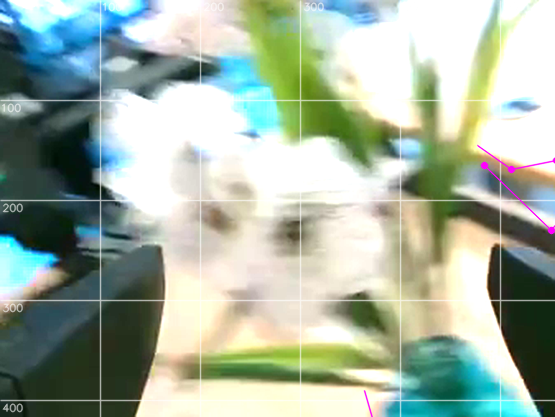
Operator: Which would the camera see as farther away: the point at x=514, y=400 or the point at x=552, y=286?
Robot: point at x=514, y=400
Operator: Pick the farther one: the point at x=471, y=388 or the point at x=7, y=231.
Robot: point at x=7, y=231
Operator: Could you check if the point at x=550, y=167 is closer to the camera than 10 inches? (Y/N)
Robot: N
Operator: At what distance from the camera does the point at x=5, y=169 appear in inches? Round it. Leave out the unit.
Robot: 26
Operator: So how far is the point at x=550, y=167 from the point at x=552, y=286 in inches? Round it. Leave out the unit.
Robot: 22
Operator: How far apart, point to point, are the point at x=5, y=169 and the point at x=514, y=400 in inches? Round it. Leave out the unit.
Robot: 24
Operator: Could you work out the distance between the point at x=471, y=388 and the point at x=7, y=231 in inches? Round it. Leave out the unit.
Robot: 23
